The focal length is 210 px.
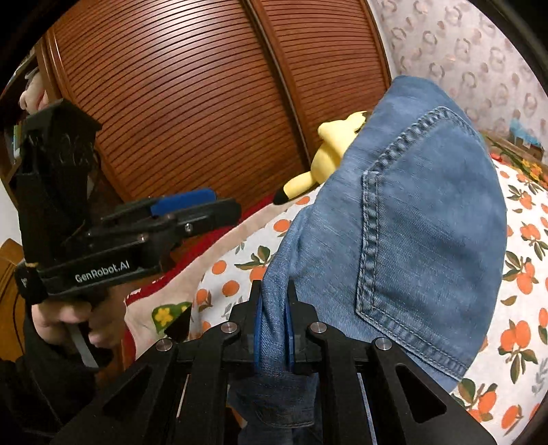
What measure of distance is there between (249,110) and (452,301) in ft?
2.382

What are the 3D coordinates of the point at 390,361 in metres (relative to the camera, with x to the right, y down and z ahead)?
(0.041, 0.045, 0.058)

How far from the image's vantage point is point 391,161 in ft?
0.470

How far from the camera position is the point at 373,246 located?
13.0 cm

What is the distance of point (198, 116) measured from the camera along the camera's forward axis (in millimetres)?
570

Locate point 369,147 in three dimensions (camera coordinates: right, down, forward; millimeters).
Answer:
(79, -69, 157)

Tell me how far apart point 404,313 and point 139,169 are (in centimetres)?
68.9

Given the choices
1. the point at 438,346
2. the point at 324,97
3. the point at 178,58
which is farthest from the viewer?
the point at 324,97

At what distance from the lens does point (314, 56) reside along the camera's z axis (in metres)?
0.616

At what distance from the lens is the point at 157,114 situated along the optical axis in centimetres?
50.5

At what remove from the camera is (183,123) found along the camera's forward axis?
0.557 meters

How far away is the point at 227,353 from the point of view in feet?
0.230

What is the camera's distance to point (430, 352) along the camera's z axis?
0.094m

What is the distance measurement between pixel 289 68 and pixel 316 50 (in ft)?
0.558

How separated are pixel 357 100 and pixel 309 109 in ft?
0.982

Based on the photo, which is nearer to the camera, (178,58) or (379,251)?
(379,251)

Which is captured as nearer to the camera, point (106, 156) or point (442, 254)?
point (442, 254)

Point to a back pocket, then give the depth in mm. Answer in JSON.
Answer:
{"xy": [421, 240], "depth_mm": 118}
